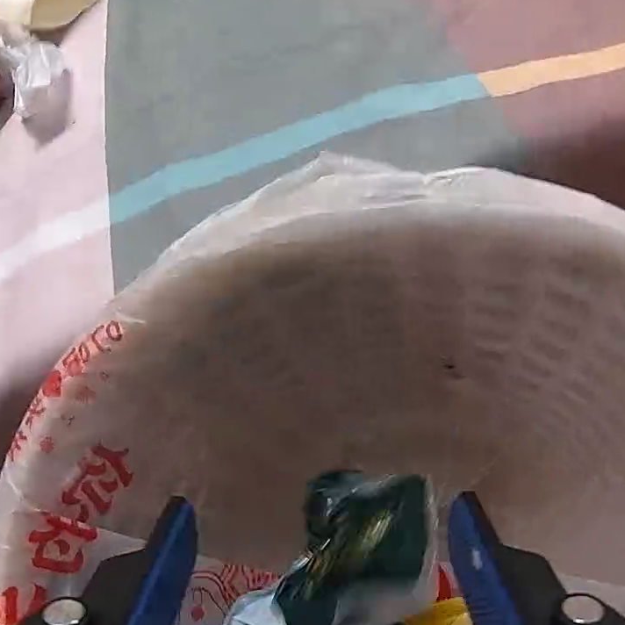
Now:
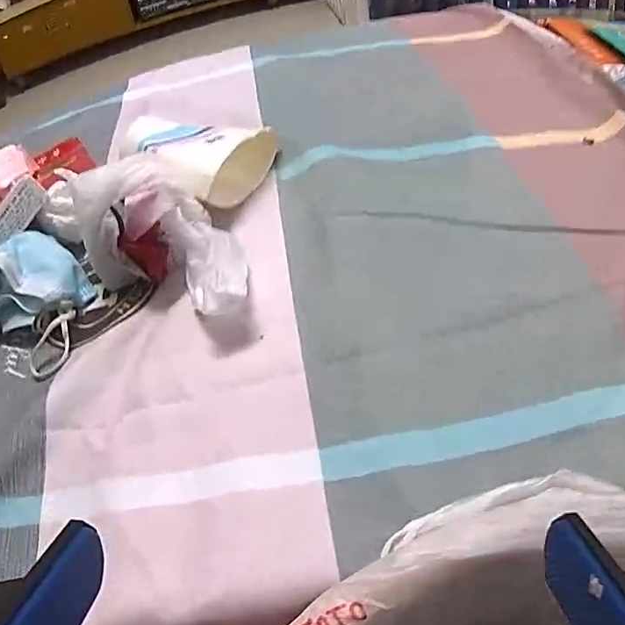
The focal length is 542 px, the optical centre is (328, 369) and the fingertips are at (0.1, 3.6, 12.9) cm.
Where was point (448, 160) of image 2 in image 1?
out of view
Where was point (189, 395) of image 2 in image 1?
[11, 188]
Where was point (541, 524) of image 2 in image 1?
[305, 212]
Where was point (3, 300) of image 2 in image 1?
out of view
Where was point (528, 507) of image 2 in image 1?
[292, 201]
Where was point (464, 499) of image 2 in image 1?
[231, 204]
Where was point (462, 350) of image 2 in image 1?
[258, 82]
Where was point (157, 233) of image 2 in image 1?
out of view
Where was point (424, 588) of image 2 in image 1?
[185, 300]
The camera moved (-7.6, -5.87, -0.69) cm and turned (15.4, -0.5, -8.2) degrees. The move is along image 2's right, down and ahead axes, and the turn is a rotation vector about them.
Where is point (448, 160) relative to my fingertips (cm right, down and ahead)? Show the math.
Same point in image 1: out of view, so can't triangulate
Depth ≈ 32.3 cm
Right of the camera ≈ 7.7 cm
Down from the camera ≈ -13.4 cm
Offset = (right, down, depth) − fingertips = (7.7, -13.4, 32.3) − (0.1, 3.6, 12.9) = (7.6, -17.0, 19.4) cm
Would closing now pinch that exact spot? no
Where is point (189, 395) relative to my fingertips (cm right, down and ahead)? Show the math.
Same point in image 1: (11, 188)
Lens distortion: too large to triangulate
Depth ≈ 24.3 cm
Right of the camera ≈ -6.4 cm
Down from the camera ≈ 1.2 cm
Offset = (right, down, depth) − fingertips = (-6.4, 1.2, 24.3) − (0.1, 3.6, 12.9) = (-6.5, -2.4, 11.4) cm
Would closing now pinch that exact spot? no
